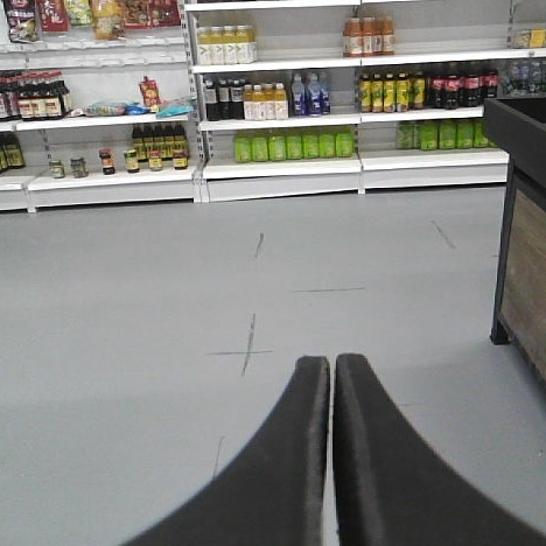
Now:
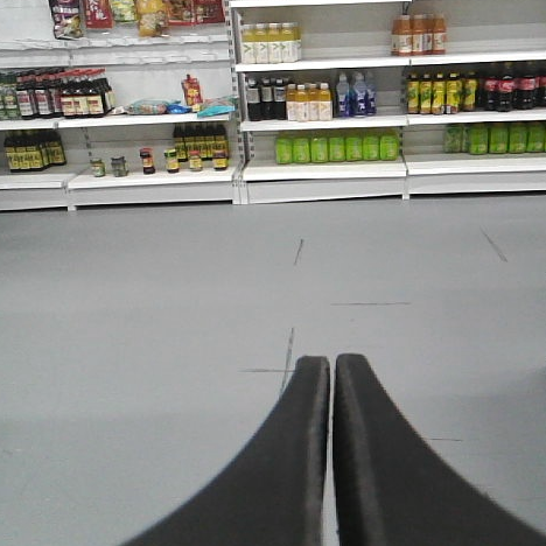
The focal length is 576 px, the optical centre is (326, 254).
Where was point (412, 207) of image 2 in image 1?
[367, 200]
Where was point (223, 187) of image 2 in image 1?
[184, 185]
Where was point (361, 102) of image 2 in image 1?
[315, 101]
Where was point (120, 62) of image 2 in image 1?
[77, 64]
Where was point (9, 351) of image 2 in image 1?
out of view
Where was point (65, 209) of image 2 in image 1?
[25, 211]
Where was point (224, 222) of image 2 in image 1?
[185, 219]
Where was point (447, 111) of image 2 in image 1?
[398, 109]
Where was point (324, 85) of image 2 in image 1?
[280, 85]
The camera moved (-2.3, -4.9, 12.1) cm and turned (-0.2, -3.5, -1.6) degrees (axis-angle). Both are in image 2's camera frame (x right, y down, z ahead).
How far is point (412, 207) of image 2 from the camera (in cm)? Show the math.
Match in image 1: (367, 200)
Lens distortion: small
Corrected for the turn = (367, 200) rotated by (0.2, 3.5, 1.6) degrees = (404, 199)
Parallax in x = 404 - 412 = -8 px, too small to triangulate
Depth ~ 300.6 cm
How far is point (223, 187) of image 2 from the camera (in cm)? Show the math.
Match in image 1: (184, 185)
Lens distortion: small
Corrected for the turn = (184, 185) rotated by (0.2, 3.5, 1.6) degrees = (223, 180)
Parallax in y = 180 - 187 = -7 px, too small to triangulate
Depth ~ 313.0 cm
